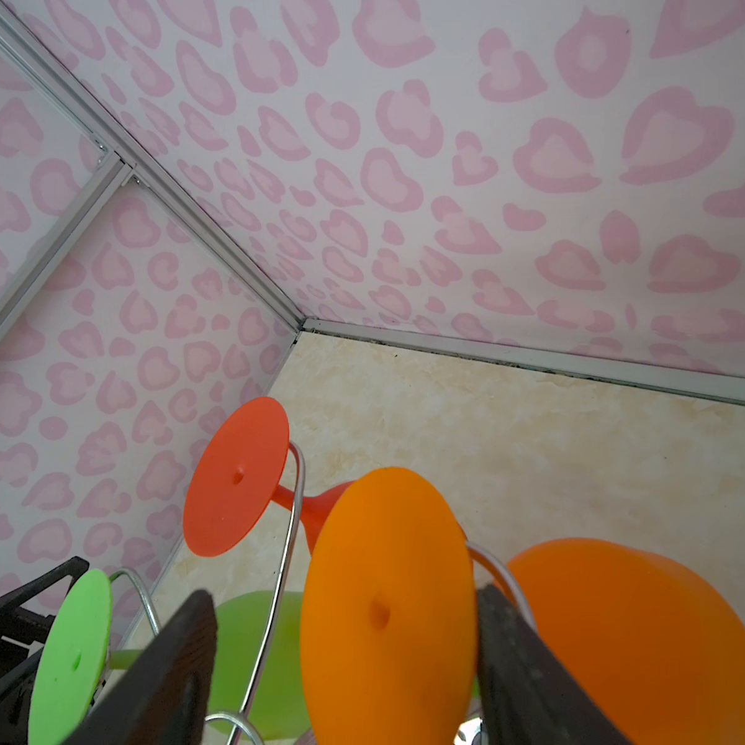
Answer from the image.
1. Relative to my gripper, is the disc near (236, 477) on the left or the right?
Options: left | right
left
2. Report the depth value at the disc near (236, 477).
Options: 37.3 cm | 11.1 cm | 6.0 cm | 20.4 cm
20.4 cm
